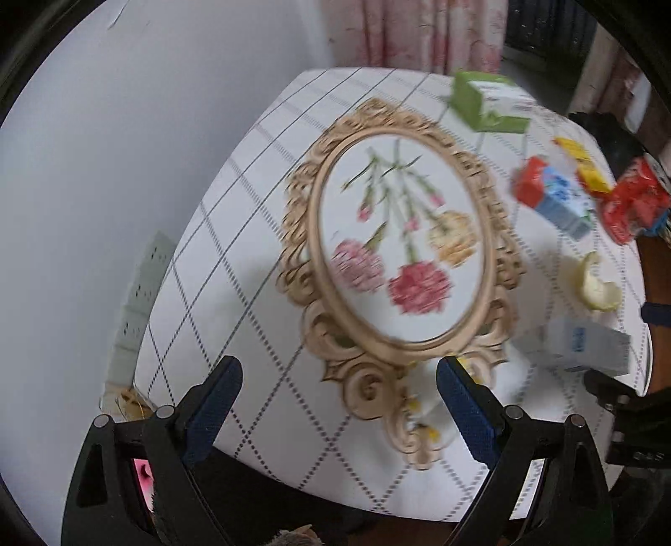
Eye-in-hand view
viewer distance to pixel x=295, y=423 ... 0.164 m
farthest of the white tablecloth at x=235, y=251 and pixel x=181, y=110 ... pixel x=181, y=110
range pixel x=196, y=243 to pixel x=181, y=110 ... 0.444 m
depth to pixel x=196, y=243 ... 0.234 m
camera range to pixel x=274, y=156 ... 0.254 m
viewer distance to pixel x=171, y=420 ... 0.060 m
